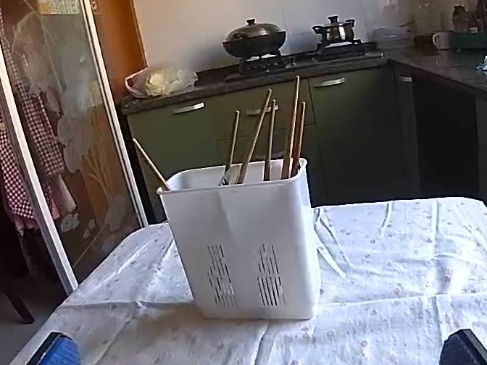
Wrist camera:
Range to the basket near (x=248, y=246)?
Answer:
approximately 0.434 m
Does the basket near (x=248, y=246) measure less than 0.31 m from side to side? Yes or no?
Answer:
yes
